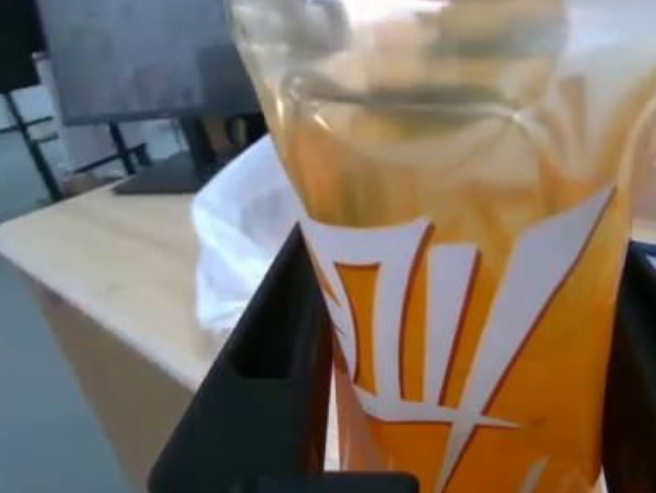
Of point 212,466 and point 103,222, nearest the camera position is point 212,466.
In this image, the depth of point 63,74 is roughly 42.9 inches.
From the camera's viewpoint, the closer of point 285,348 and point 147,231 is point 285,348.
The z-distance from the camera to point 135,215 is 36.4 inches.
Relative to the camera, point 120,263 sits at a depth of 29.7 inches.
